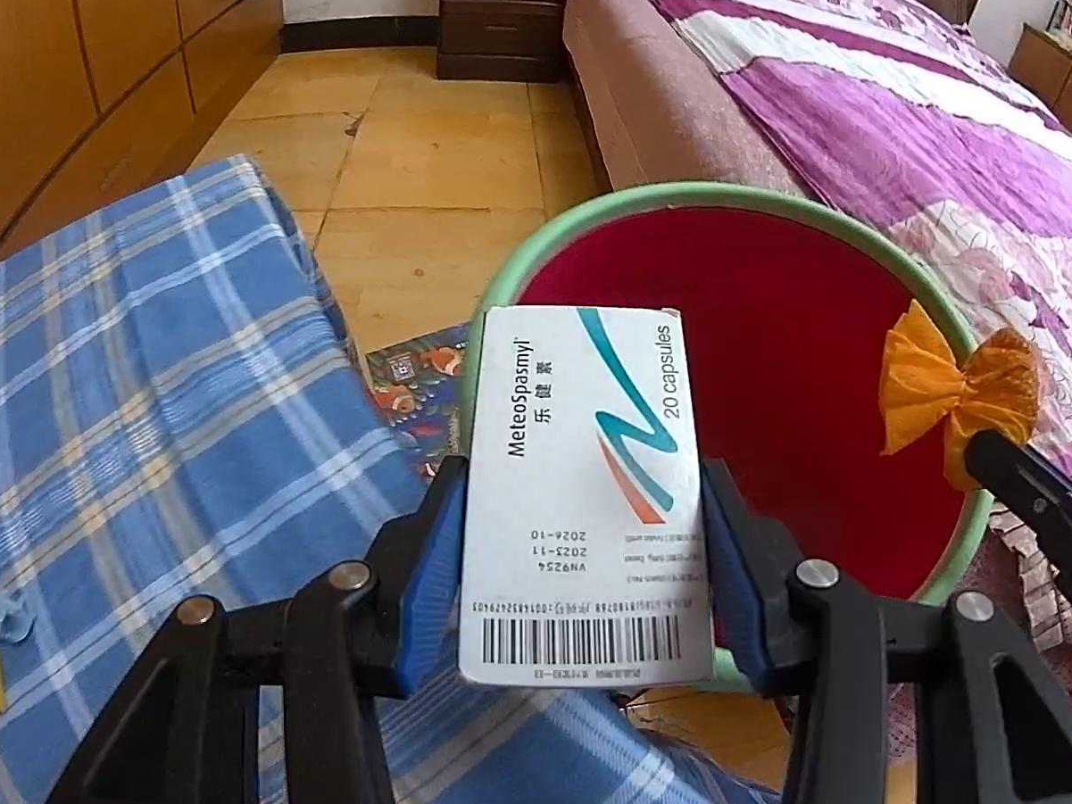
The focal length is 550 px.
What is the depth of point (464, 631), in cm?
8.9
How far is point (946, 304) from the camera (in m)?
0.240
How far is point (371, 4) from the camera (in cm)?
165.5
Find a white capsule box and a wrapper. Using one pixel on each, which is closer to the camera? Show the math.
White capsule box: pixel (581, 491), depth ≈ 10.6 cm
Wrapper: pixel (960, 385), depth ≈ 16.3 cm
Compare the depths: 10.6 < 16.3
Closer: white capsule box
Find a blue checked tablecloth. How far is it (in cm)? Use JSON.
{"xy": [131, 366], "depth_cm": 18.8}
